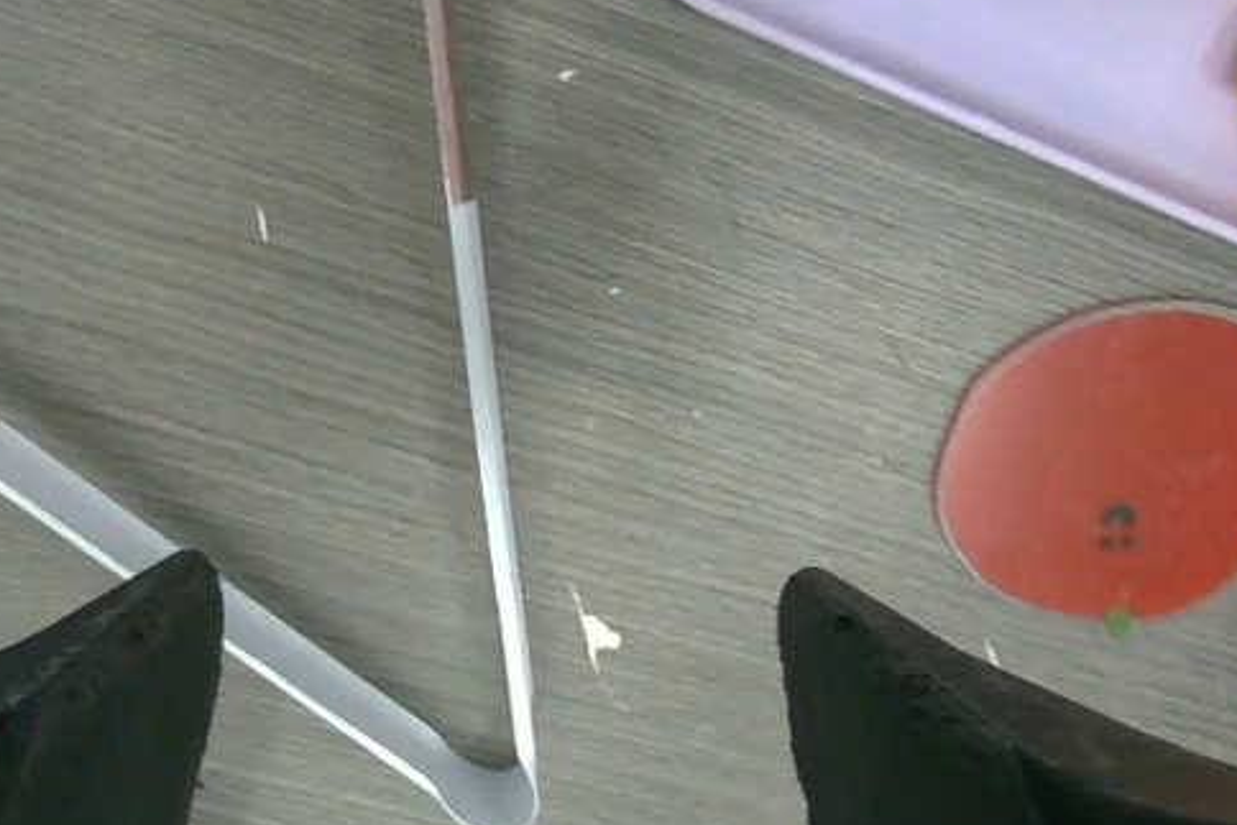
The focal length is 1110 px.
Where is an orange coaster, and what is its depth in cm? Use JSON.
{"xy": [1123, 455], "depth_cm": 25.4}
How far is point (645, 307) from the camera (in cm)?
23.9
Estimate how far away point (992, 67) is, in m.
0.22
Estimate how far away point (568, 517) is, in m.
0.26
